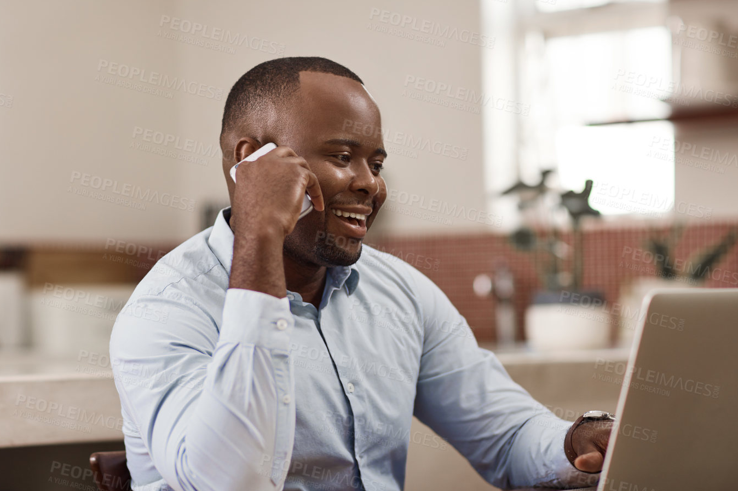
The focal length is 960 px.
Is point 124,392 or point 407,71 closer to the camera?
point 124,392

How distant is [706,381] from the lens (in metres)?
1.05

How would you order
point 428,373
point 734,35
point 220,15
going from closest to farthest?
1. point 428,373
2. point 734,35
3. point 220,15

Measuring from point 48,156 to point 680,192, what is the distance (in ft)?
8.02

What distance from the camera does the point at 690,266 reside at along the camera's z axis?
2940 mm

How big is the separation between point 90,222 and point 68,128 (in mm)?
398

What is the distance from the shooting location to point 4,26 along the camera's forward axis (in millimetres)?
3779

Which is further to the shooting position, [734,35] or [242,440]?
[734,35]

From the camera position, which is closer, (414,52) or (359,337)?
(359,337)

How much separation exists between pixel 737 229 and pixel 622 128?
52cm

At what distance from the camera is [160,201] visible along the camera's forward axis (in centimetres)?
427

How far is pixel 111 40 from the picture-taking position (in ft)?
13.6

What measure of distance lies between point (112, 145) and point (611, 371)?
2472mm

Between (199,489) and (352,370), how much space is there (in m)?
0.43

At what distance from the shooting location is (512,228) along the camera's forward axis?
3445 millimetres

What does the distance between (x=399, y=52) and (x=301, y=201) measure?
2442 mm

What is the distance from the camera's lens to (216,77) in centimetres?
418

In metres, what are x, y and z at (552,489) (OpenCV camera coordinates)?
(0.26, 0.35, 1.35)

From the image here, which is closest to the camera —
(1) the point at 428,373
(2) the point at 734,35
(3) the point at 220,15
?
(1) the point at 428,373

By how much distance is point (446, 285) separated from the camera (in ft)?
11.8

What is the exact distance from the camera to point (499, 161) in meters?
3.53

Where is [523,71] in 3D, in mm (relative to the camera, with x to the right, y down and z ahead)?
(571, -644, 3555)

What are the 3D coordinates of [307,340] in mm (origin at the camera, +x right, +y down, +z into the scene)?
(-96, 151, 1514)
